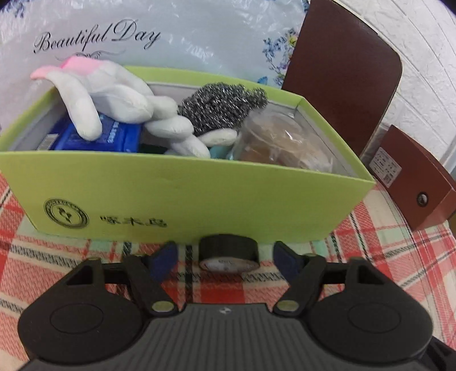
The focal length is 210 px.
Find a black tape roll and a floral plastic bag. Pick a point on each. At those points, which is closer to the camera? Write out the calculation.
Black tape roll: pixel (228, 248), depth ≈ 13.9 cm
Floral plastic bag: pixel (171, 43), depth ≈ 18.0 cm
Comparison: 13.9 < 18.0
Answer: black tape roll
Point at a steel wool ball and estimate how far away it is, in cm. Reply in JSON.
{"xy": [219, 106], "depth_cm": 14.7}
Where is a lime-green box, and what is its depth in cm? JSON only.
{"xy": [199, 200], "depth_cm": 12.2}
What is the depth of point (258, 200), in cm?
12.7
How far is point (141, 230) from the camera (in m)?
0.138
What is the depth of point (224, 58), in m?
0.202
